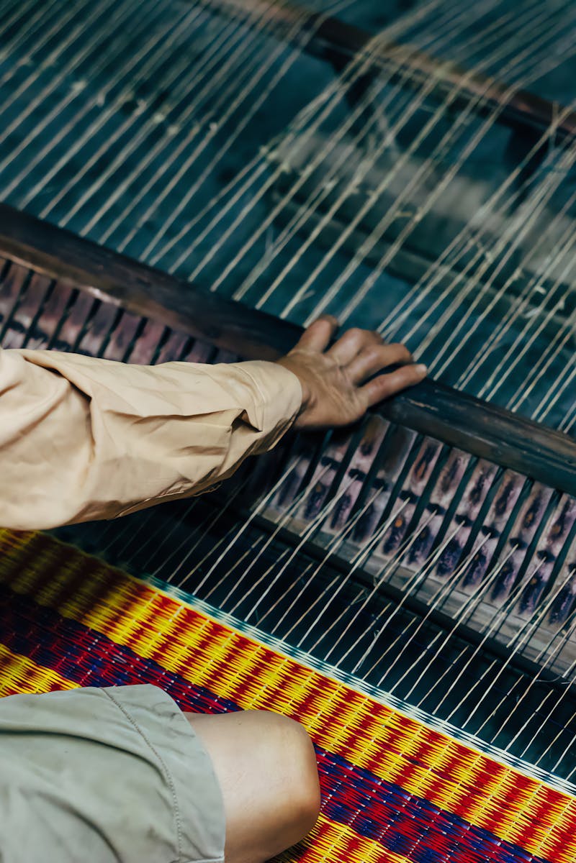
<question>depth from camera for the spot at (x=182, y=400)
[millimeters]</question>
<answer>Somewhere near 1394 millimeters.</answer>
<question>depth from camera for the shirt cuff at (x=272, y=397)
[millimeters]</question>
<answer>Somewhere near 1507 millimeters.</answer>
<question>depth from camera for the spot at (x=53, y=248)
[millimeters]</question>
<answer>Somewhere near 1800 millimeters.</answer>
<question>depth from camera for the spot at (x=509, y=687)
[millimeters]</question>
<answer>Somewhere near 1678 millimeters.</answer>
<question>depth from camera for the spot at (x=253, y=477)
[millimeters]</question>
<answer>Somewhere near 1741 millimeters.</answer>
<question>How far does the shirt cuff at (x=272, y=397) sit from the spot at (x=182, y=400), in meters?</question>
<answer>Somewhere around 0.151 meters.</answer>
